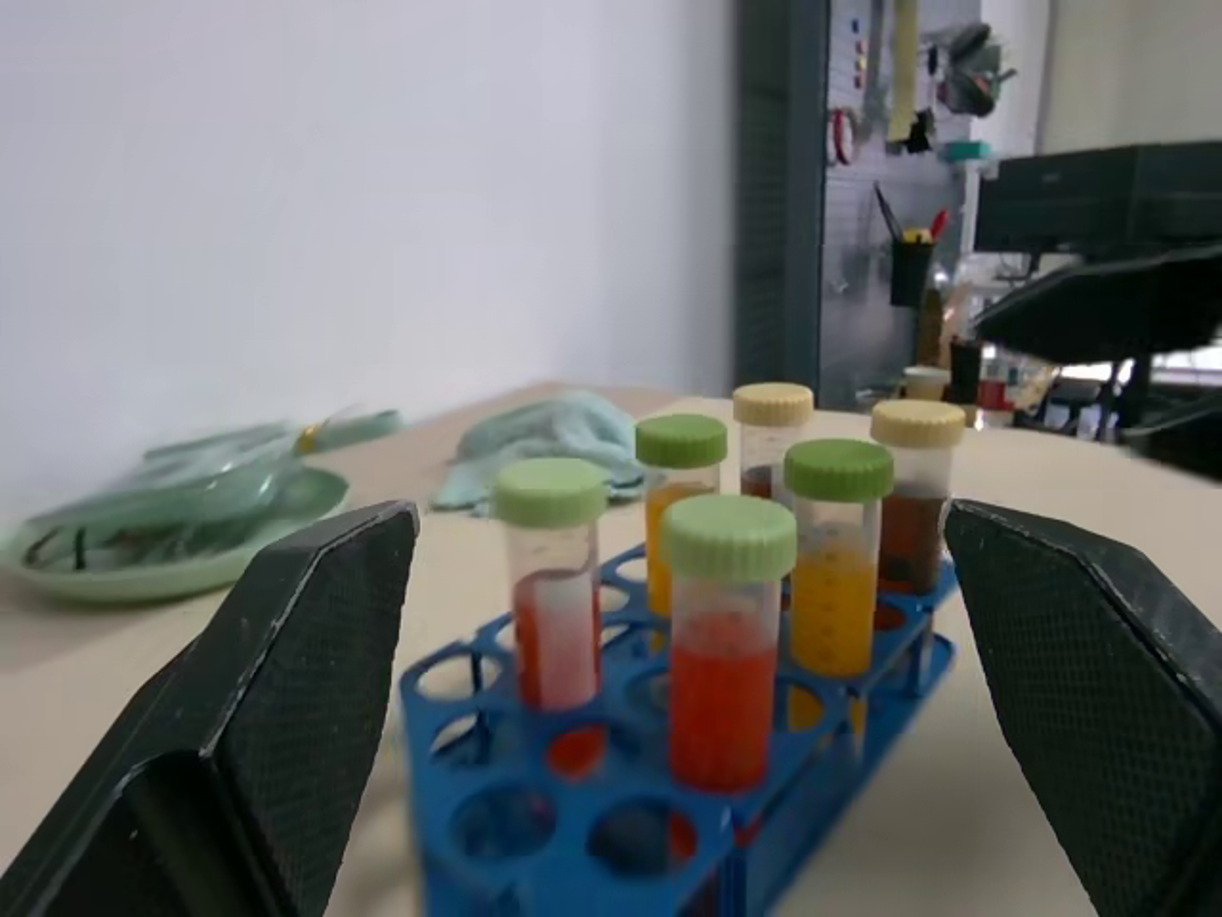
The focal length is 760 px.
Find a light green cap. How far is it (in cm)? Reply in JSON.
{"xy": [718, 535], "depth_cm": 18.2}
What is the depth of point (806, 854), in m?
0.231
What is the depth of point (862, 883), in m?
0.222
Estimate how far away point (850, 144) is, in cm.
123.8
